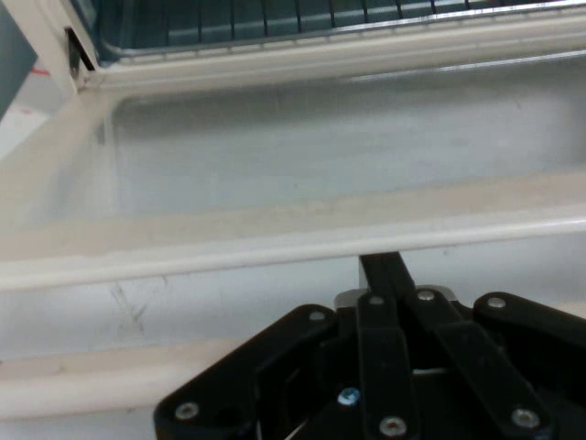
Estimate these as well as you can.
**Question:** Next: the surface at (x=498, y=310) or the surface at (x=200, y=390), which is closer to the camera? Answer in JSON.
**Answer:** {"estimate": "surface at (x=200, y=390)"}

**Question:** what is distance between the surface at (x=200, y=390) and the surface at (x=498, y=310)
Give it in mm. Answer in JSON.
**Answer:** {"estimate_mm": 76}

